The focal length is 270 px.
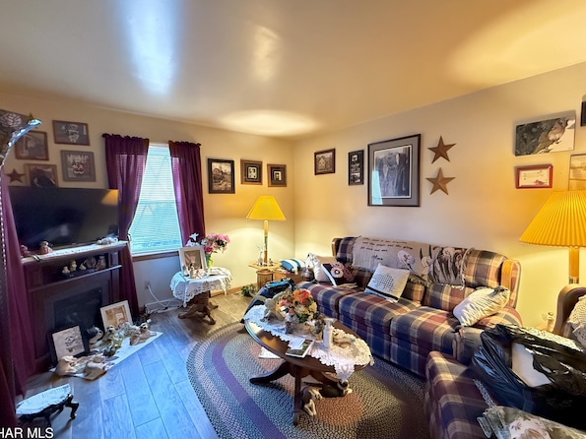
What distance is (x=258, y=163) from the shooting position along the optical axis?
4.36 meters

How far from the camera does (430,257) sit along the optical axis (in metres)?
2.76

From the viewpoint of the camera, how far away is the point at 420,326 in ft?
7.10

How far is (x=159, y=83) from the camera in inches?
93.6

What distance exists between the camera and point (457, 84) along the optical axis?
2384mm

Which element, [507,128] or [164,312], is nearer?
[507,128]

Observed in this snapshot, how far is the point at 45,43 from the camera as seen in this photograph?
1778 mm

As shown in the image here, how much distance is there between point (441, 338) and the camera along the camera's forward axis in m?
2.02

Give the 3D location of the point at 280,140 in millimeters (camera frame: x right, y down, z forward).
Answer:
(-212, -1355, 4577)

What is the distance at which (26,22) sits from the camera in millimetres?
1559

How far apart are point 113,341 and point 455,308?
3.20 meters

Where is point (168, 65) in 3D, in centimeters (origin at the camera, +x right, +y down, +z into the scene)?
(-94, -117, 205)

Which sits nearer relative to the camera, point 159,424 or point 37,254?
point 159,424

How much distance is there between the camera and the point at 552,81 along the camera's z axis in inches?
83.5

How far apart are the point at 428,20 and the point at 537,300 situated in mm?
2435

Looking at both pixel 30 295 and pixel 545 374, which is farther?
pixel 30 295

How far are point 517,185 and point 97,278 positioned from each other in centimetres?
426

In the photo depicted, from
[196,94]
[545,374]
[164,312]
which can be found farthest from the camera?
[164,312]

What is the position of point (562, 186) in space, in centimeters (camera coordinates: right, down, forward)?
(220, -27, 212)

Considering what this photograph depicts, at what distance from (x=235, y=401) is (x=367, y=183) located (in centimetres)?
287

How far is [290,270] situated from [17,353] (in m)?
2.57

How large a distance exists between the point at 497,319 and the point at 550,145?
1499 mm

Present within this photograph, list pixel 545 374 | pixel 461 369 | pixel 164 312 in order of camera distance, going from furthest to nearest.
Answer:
pixel 164 312
pixel 461 369
pixel 545 374
